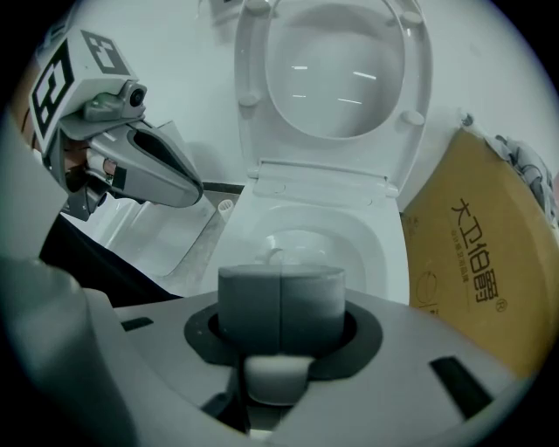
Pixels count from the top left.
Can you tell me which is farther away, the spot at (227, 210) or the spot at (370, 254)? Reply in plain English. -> Probably the spot at (227, 210).
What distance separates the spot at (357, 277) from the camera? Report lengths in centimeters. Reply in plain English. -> Its depth is about 27.0 cm.
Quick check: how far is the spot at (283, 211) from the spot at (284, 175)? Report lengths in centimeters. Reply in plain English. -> ~8.5 cm
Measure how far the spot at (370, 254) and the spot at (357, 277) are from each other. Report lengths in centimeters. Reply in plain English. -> Estimated: 7.2 cm.
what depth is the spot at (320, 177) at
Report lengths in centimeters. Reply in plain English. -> 28.3 cm.
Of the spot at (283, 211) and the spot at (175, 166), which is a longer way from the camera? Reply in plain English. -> The spot at (283, 211) is the more distant one.
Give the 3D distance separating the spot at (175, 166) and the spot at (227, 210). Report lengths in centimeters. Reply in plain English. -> roughly 71.4 cm
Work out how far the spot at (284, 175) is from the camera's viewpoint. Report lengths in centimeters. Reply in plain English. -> I'd say 29.6 cm.
